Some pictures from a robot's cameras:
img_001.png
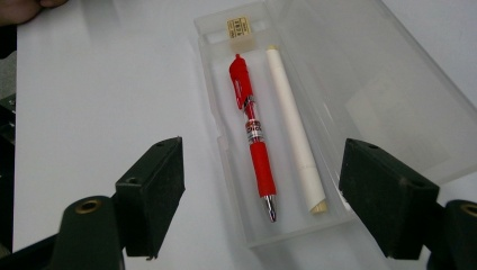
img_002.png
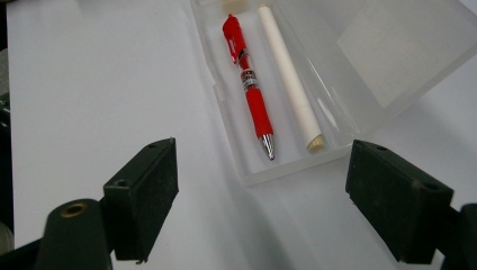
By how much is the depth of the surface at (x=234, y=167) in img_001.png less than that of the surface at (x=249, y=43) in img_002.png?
0.036 meters
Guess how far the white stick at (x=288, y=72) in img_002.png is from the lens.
approximately 0.179 meters
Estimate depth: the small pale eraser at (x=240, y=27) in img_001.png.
approximately 0.231 meters
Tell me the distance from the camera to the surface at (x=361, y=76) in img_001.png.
approximately 0.137 meters
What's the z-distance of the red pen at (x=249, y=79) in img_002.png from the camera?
approximately 0.182 meters
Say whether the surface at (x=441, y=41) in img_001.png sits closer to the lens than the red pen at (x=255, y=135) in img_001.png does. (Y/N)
N
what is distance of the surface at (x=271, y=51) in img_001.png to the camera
approximately 0.212 meters
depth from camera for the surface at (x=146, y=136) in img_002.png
approximately 0.186 meters
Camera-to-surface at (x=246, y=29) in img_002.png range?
approximately 0.225 meters
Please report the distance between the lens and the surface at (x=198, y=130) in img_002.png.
approximately 0.182 meters
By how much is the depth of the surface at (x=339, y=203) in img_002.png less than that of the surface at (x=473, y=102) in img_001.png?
0.034 meters
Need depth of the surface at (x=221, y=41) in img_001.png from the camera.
approximately 0.223 meters
